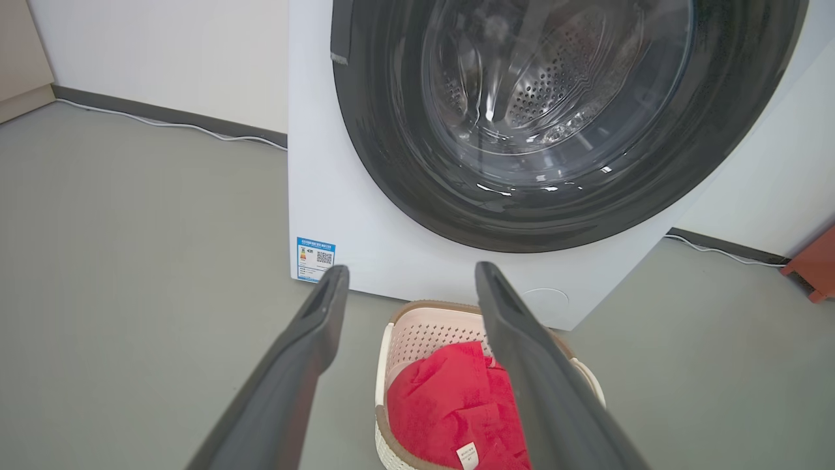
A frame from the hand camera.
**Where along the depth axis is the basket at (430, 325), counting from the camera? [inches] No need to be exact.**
about 20 in

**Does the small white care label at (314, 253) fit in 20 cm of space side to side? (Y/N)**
Y

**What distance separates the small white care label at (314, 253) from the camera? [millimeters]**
about 567 mm

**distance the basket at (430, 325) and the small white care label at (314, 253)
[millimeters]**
about 239 mm

